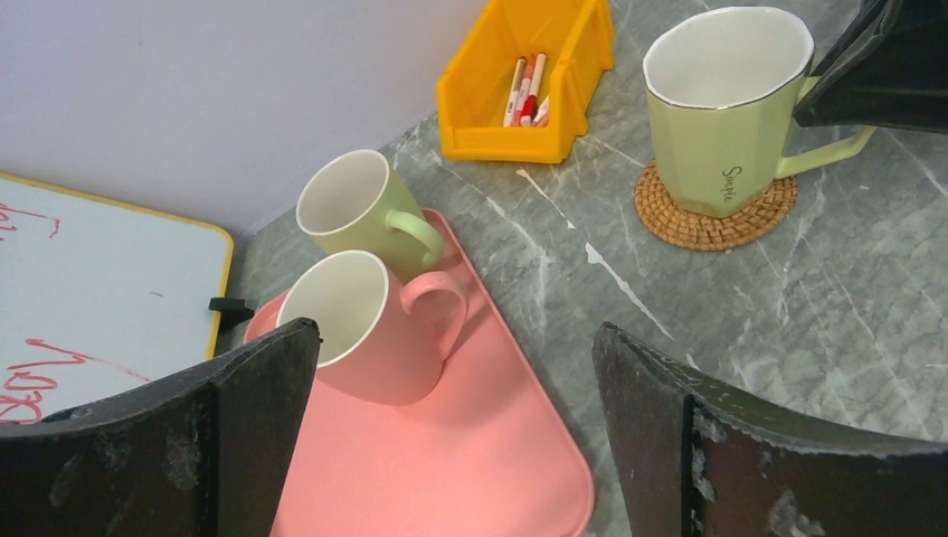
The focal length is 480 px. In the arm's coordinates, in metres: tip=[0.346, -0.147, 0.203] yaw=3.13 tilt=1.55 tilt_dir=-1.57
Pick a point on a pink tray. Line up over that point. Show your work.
Pink tray: pixel (458, 464)
Where the gripper would land: (578, 476)
Error right in the image ≈ -0.079 m
Error up in the image ≈ 0.015 m
Image right, in the arm's axes = (cos(yaw), sin(yaw)) = (cos(3.13), sin(3.13)) = (-1.000, 0.012)
Image up, in the arm's axes = (-sin(yaw), cos(yaw)) = (-0.012, -1.000)
Move = error right × image right + error up × image up = -0.079 × (-1.000, 0.012) + 0.015 × (-0.012, -1.000) = (0.079, -0.016) m
Goal = tip + move = (0.346, -0.147) + (0.079, -0.016) = (0.425, -0.163) m
Distance to move = √(0.079² + (-0.016)²) = 0.081 m
Lined up before moving (within 0.02 m)? 0.081 ≥ 0.02, so no
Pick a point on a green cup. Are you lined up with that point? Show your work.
Green cup: pixel (353, 189)
Where the gripper would land: (578, 476)
Error right in the image ≈ -0.138 m
Error up in the image ≈ 0.211 m
Image right, in the arm's axes = (cos(yaw), sin(yaw)) = (cos(3.13), sin(3.13)) = (-1.000, 0.012)
Image up, in the arm's axes = (-sin(yaw), cos(yaw)) = (-0.012, -1.000)
Move = error right × image right + error up × image up = -0.138 × (-1.000, 0.012) + 0.211 × (-0.012, -1.000) = (0.135, -0.213) m
Goal = tip + move = (0.346, -0.147) + (0.135, -0.213) = (0.481, -0.360) m
Distance to move = √(0.135² + (-0.213)²) = 0.252 m
Lined up (within 0.02 m)? 0.252 ≥ 0.02, so no
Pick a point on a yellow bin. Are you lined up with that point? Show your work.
Yellow bin: pixel (544, 28)
Where the gripper would land: (578, 476)
Error right in the image ≈ 0.027 m (measured parallel to the ground, though from here the point appears left of the landing spot)
Error up in the image ≈ 0.419 m
Image right, in the arm's axes = (cos(yaw), sin(yaw)) = (cos(3.13), sin(3.13)) = (-1.000, 0.012)
Image up, in the arm's axes = (-sin(yaw), cos(yaw)) = (-0.012, -1.000)
Move = error right × image right + error up × image up = 0.027 × (-1.000, 0.012) + 0.419 × (-0.012, -1.000) = (-0.032, -0.419) m
Goal = tip + move = (0.346, -0.147) + (-0.032, -0.419) = (0.314, -0.566) m
Distance to move = √((-0.032)² + (-0.419)²) = 0.420 m
Lined up (within 0.02 m)? 0.420 ≥ 0.02, so no
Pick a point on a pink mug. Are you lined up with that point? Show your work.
Pink mug: pixel (384, 351)
Where the gripper would land: (578, 476)
Error right in the image ≈ -0.093 m
Error up in the image ≈ 0.059 m
Image right, in the arm's axes = (cos(yaw), sin(yaw)) = (cos(3.13), sin(3.13)) = (-1.000, 0.012)
Image up, in the arm's axes = (-sin(yaw), cos(yaw)) = (-0.012, -1.000)
Move = error right × image right + error up × image up = -0.093 × (-1.000, 0.012) + 0.059 × (-0.012, -1.000) = (0.092, -0.060) m
Goal = tip + move = (0.346, -0.147) + (0.092, -0.060) = (0.438, -0.207) m
Distance to move = √(0.092² + (-0.060)²) = 0.110 m
Lined up (within 0.02 m)? 0.110 ≥ 0.02, so no
